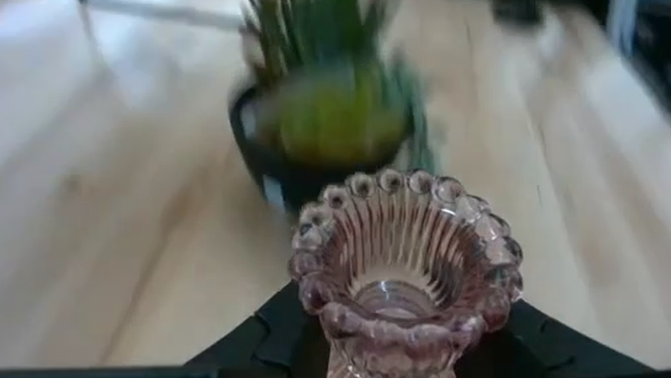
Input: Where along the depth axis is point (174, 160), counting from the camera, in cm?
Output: 28.0 centimeters.
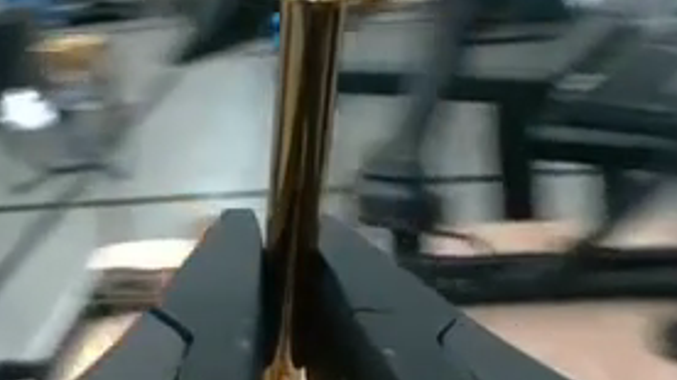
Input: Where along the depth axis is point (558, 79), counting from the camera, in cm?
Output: 106.6 centimeters.
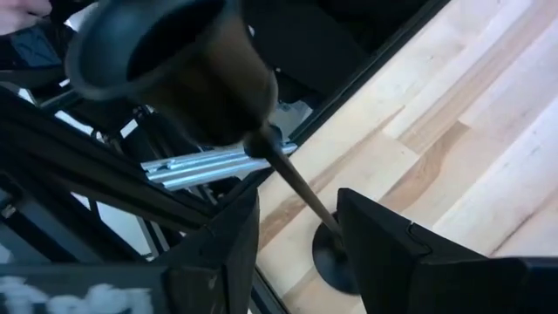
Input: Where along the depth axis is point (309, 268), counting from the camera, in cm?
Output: 26.6 centimeters.
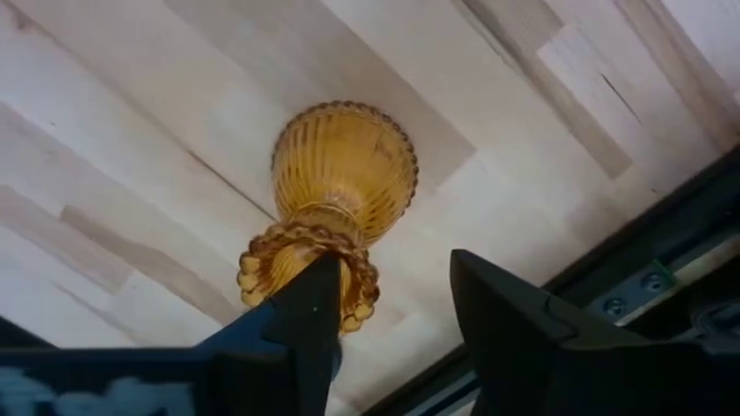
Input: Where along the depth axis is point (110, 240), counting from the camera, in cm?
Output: 21.2 centimeters.
